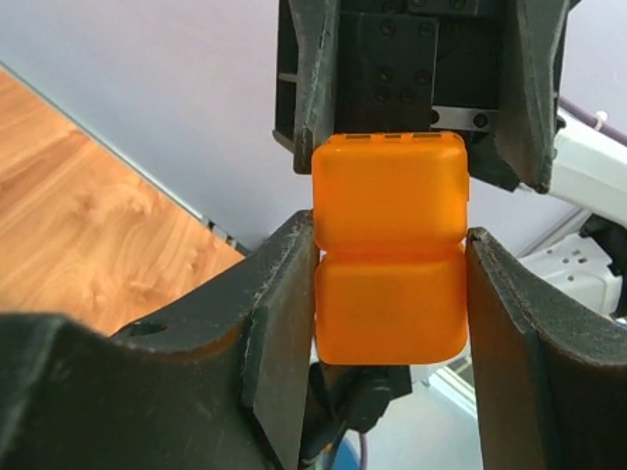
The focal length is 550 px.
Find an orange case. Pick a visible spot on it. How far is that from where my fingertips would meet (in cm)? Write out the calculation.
Where the fingertips would meet: pixel (394, 234), depth ~ 14.9 cm
Orange case: pixel (390, 192), depth ~ 12.8 cm
Ahead = object depth - fingertip depth = 12.8 - 14.9 = -2.1 cm
Right of the fingertips ~ -0.1 cm
Down from the fingertips ~ -1.2 cm
Distance = sqrt(ahead**2 + right**2 + down**2) = sqrt((-2.1)**2 + (-0.1)**2 + (-1.2)**2) = 2.4 cm
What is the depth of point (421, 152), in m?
0.128
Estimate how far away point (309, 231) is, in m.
0.131
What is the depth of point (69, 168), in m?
0.514
